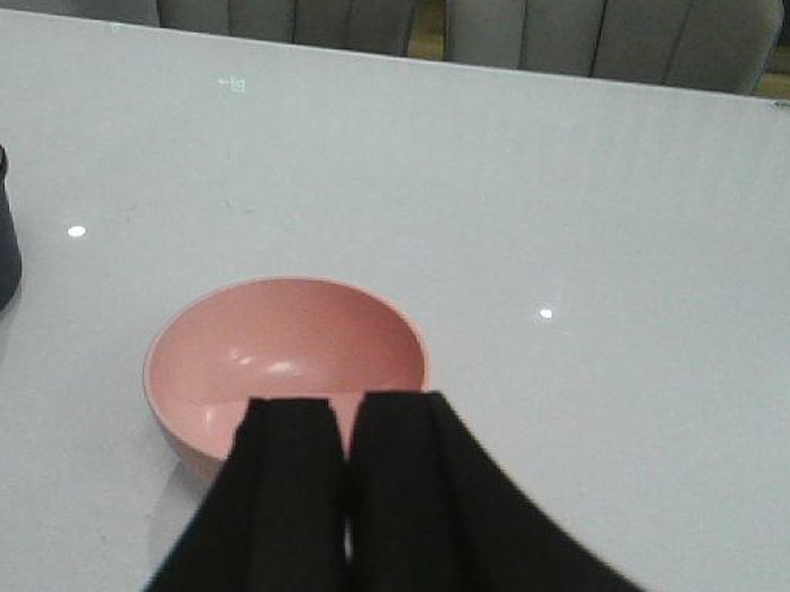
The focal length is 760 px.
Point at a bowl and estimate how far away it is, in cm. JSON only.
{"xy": [273, 338], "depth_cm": 41.0}
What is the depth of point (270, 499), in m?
0.088
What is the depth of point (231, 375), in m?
0.399
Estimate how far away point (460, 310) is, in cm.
48.5
